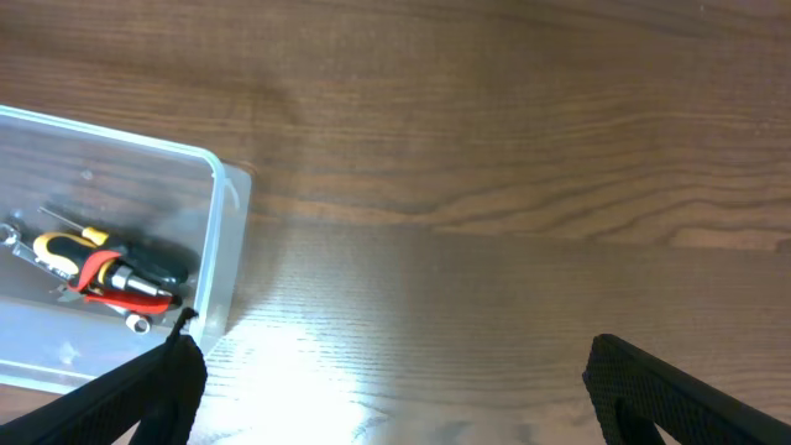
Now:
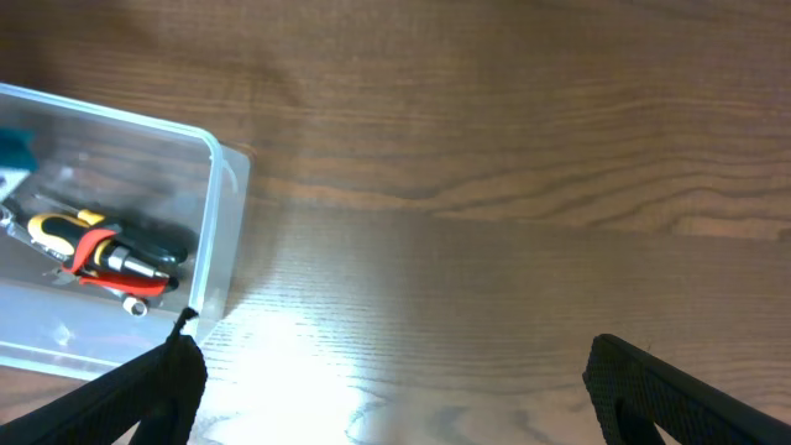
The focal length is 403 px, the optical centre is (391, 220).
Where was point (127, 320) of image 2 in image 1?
[131, 337]
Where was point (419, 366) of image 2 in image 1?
[421, 381]
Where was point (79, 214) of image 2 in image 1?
[84, 232]
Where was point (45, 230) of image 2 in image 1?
[50, 250]
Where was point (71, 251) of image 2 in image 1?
[75, 270]
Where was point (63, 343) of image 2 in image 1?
[67, 361]
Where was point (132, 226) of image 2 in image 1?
[136, 246]
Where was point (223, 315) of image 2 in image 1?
[224, 332]
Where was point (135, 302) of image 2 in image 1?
[138, 319]
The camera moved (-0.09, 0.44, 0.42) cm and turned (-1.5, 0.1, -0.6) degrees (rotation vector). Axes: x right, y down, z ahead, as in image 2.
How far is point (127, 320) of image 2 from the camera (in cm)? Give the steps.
In image 1: (131, 337)
Lens distortion: small
Without the rotation = (131, 337) rotated by (1.5, -0.1, 0.6) degrees = (131, 323)
Disparity in x = 131 - 127 = 4 px, too small to triangulate
Depth by eye ≈ 37.3 cm
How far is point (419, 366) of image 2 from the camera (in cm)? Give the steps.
In image 1: (421, 381)
Lens distortion: small
Without the rotation = (421, 381) rotated by (1.5, -0.1, 0.6) degrees = (418, 369)
Disparity in y = 369 - 366 = 3 px, too small to triangulate
Depth by eye ≈ 38.0 cm
